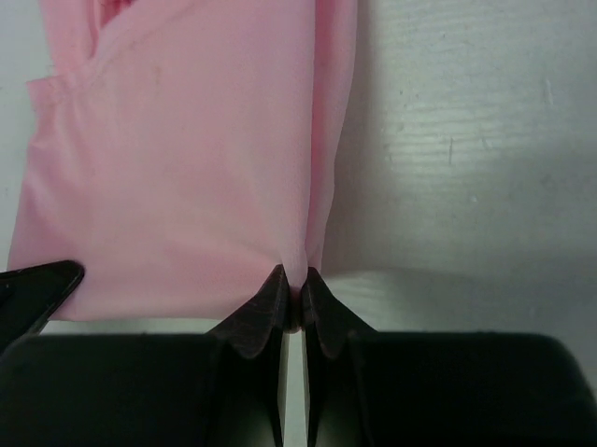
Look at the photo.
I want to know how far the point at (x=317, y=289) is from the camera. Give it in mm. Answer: Roughly 112 mm from the viewpoint.
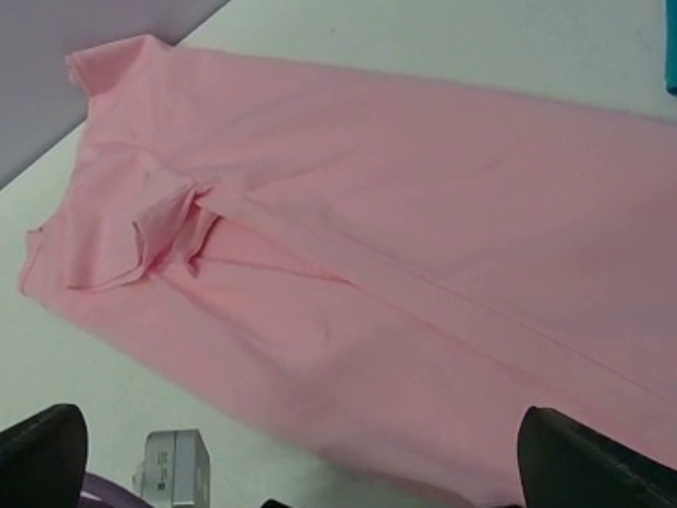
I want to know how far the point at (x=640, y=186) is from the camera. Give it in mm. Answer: Roughly 348 mm from the viewpoint.
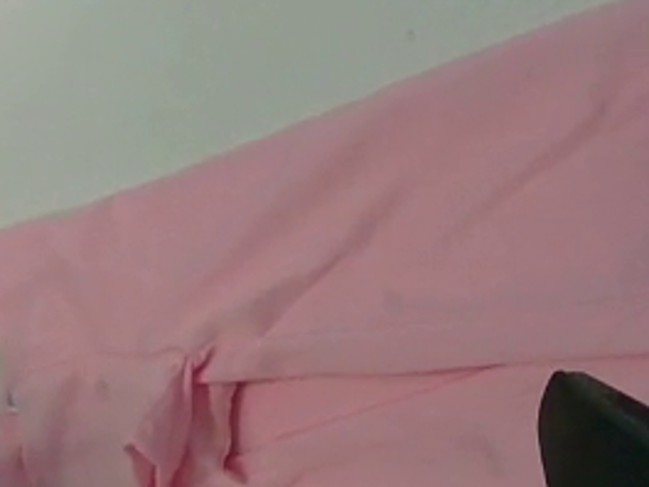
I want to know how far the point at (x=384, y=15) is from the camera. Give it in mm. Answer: Roughly 433 mm from the viewpoint.
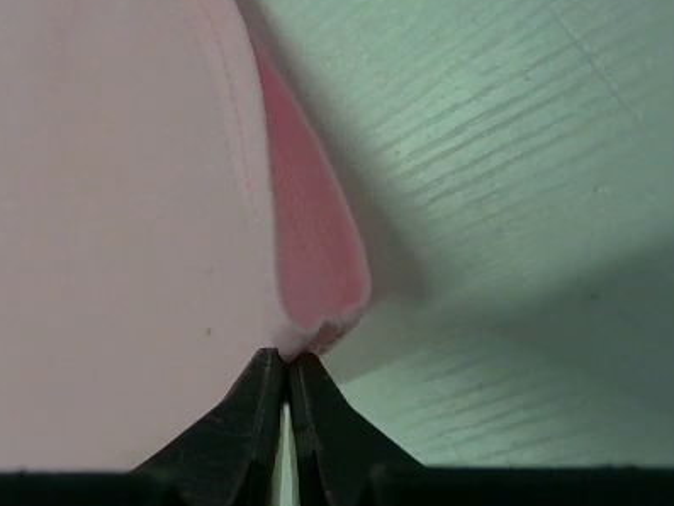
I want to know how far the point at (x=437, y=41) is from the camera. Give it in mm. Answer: Roughly 155 mm from the viewpoint.
